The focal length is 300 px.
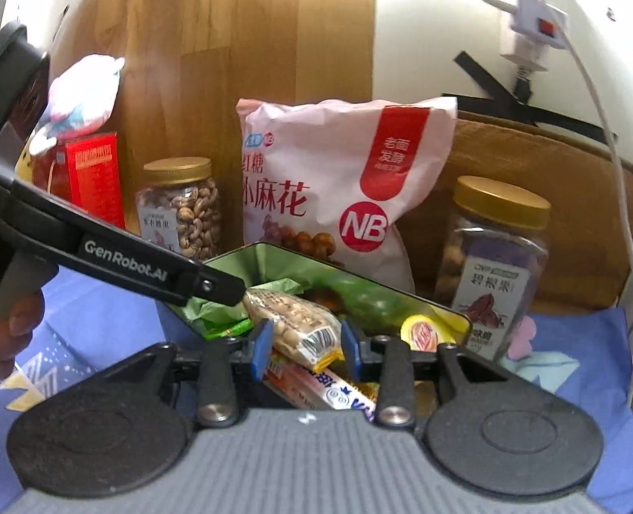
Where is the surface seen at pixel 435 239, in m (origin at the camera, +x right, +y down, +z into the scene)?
(0.124, -0.018, 0.299)

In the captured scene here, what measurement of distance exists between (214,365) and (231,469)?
0.038 m

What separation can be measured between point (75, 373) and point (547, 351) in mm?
464

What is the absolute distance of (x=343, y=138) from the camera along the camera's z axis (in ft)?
0.851

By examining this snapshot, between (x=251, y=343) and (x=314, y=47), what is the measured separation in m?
0.319

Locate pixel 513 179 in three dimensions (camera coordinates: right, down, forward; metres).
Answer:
(0.199, -0.077, 0.252)

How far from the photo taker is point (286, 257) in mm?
277

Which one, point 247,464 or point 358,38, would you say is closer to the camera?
point 247,464

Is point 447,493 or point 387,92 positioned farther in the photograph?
point 387,92

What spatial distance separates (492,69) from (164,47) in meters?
0.434

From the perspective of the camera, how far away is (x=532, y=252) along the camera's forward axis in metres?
0.194

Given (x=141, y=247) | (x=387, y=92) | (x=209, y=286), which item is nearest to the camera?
(x=141, y=247)

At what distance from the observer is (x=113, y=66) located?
0.325m

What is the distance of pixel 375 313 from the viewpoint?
0.233 meters

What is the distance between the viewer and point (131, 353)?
0.239 m

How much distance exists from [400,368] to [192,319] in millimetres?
145

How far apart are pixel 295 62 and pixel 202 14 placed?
165mm

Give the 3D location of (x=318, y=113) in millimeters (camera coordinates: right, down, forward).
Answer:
(3, -135, 262)

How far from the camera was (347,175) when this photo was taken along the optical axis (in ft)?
0.864

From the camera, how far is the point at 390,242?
0.833 feet

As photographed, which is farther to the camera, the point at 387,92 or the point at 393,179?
the point at 387,92

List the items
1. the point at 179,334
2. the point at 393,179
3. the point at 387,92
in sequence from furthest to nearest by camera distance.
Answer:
the point at 387,92 → the point at 393,179 → the point at 179,334

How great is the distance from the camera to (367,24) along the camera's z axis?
0.252m
